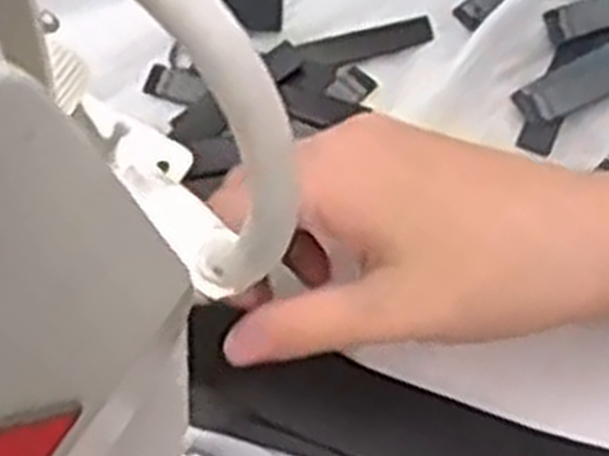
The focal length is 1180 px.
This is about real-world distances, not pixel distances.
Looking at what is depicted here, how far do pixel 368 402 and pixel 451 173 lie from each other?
9.2cm

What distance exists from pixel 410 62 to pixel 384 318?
0.418 ft

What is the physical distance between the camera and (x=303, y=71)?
1.385 ft

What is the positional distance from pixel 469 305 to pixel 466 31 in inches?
5.59

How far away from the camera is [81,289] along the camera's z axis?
6.68 inches

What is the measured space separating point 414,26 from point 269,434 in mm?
158

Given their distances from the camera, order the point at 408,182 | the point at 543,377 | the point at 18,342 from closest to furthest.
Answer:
the point at 18,342, the point at 408,182, the point at 543,377

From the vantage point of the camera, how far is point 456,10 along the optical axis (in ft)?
1.413

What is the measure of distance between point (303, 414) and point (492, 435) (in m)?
0.060

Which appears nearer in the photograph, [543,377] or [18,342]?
[18,342]

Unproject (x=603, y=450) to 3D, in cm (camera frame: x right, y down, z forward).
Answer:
(9.4, 7.0, 36.2)

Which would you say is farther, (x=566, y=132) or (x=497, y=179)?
(x=566, y=132)

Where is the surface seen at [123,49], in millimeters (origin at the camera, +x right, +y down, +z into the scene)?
(-64, -64, 429)

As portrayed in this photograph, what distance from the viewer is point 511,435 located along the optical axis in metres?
0.367

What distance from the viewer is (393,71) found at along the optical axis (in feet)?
1.375

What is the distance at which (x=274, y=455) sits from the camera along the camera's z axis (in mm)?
370

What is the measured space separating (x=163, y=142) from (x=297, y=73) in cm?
6.0

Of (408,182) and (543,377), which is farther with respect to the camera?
(543,377)

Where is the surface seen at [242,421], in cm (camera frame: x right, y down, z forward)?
(-1.9, 6.1, 37.3)

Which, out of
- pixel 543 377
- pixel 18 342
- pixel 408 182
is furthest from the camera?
pixel 543 377

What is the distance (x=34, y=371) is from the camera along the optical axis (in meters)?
0.170

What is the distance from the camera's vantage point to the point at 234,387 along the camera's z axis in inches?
14.40

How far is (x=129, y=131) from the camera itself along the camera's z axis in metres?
0.393
